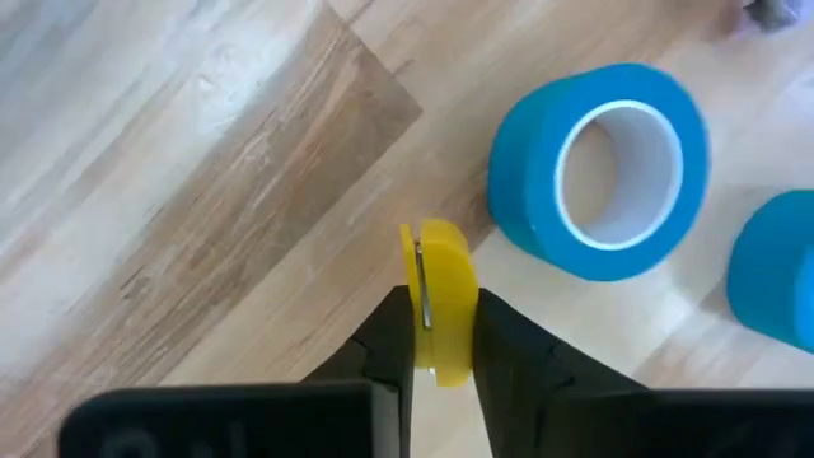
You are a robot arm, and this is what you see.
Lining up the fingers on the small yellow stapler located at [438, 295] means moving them 0.3 cm left and 0.9 cm up.
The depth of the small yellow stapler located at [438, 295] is 9.6 cm.
